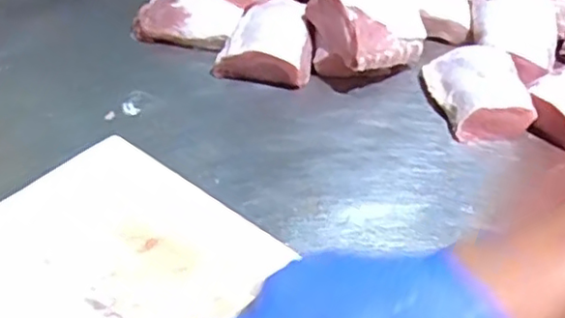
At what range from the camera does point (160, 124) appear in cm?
92.6

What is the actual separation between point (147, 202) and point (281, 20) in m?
0.554

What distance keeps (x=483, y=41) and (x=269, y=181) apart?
435 mm

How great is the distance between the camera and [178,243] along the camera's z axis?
0.495 m

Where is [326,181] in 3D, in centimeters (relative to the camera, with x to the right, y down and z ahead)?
(5.6, 2.8, 83.3)

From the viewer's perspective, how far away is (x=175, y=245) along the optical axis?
49.5 centimetres

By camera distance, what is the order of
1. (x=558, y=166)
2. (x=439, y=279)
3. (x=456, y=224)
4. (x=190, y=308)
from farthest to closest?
(x=558, y=166), (x=456, y=224), (x=190, y=308), (x=439, y=279)

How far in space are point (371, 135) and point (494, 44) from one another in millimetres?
265

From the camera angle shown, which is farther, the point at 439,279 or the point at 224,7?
the point at 224,7

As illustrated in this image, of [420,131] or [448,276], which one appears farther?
[420,131]

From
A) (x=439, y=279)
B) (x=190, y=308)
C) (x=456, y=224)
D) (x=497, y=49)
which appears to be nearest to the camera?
(x=439, y=279)

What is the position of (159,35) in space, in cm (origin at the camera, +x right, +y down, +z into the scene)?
(-20.0, -20.0, 106.0)

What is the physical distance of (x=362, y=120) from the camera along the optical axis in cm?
93.5

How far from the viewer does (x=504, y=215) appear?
0.806 metres

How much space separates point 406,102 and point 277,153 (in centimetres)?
23.0

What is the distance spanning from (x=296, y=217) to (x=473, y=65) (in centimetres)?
36.8

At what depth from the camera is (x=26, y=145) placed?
88.1cm

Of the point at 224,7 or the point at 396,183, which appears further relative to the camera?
the point at 224,7

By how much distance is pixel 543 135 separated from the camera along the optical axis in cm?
90.9

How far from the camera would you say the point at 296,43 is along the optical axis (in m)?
1.012

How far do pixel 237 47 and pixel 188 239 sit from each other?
0.537 meters

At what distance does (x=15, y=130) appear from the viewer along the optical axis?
928 millimetres

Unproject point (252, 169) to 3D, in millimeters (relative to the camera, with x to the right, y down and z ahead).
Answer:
(-38, 14, 851)
